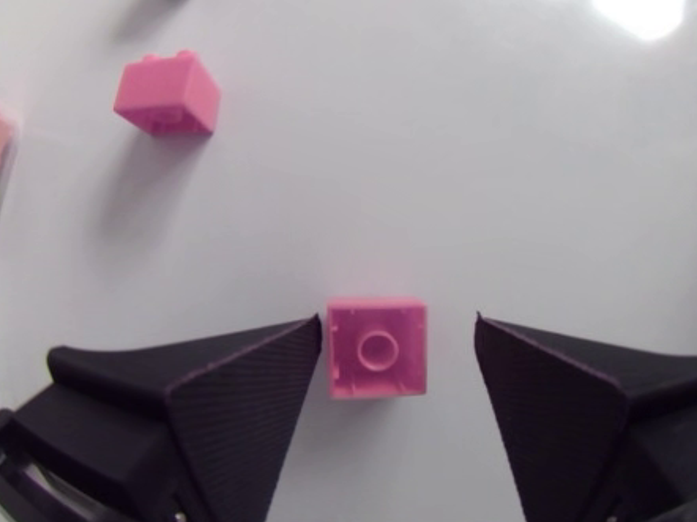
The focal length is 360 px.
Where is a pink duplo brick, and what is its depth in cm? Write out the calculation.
Location: (374, 324)
Edges: (328, 348), (424, 348)
Size in pixels = 424 - 328 = 96 px
Actual size: about 3.1 cm
Depth = focal length * actual size / size in pixels = 360 * 3.1 / 96 = 11.6 cm
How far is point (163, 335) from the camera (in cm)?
11.8
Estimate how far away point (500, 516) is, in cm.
13.5
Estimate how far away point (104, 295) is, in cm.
11.3
